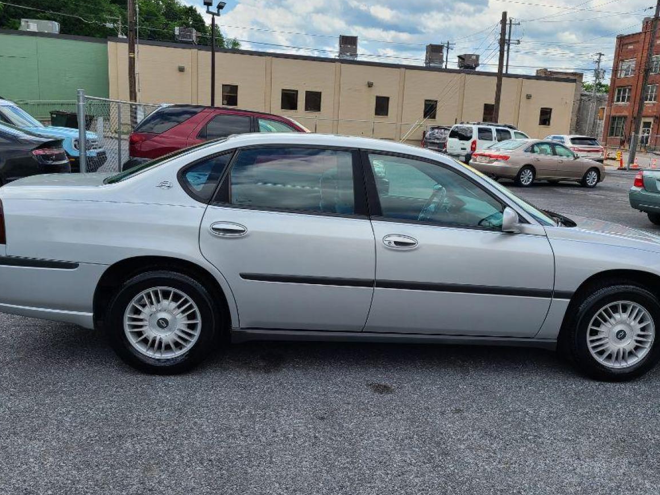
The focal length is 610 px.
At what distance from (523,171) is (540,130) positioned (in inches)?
1077

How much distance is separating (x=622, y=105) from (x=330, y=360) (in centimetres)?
6301

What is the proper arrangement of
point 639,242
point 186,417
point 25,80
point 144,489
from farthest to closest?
1. point 25,80
2. point 639,242
3. point 186,417
4. point 144,489

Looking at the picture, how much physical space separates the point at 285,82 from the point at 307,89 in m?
1.47

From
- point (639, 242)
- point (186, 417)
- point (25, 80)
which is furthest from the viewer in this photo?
point (25, 80)

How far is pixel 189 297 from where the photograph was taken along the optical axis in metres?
3.80

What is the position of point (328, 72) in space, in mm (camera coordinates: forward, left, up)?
(39461, 59, 11253)

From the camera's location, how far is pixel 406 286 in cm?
379

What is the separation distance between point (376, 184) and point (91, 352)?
7.40 feet

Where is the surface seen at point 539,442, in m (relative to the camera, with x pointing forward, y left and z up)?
(3.23, -1.12, -1.04)

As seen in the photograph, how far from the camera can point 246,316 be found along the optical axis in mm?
3855

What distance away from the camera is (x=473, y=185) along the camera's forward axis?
399 centimetres

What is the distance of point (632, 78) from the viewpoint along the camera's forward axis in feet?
189

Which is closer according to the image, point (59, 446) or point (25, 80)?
point (59, 446)

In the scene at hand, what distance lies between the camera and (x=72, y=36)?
36.0m

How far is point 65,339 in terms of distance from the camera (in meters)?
4.51

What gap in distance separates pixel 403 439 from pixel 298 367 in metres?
1.11

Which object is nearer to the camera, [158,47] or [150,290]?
[150,290]

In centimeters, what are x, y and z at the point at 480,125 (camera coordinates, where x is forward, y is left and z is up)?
(2275, -564, 456)

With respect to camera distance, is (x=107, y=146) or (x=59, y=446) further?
(x=107, y=146)

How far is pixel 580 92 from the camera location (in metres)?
66.2

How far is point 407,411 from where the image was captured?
11.6 ft

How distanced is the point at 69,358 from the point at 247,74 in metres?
36.1
